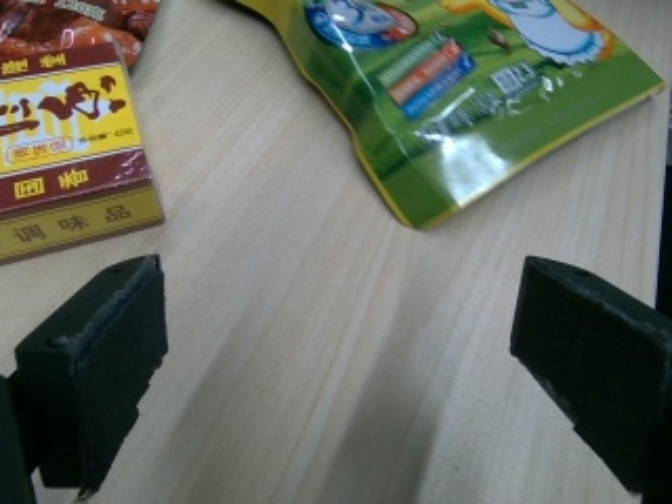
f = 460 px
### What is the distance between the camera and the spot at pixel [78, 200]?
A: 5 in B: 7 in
A: 5 in

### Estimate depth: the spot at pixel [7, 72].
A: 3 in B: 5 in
B: 5 in

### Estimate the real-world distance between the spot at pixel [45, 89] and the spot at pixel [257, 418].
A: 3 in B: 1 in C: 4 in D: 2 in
C: 4 in

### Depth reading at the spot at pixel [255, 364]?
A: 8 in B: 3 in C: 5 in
C: 5 in

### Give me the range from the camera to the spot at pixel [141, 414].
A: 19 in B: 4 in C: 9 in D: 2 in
B: 4 in

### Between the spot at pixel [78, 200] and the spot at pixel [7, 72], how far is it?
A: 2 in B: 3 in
A: 2 in

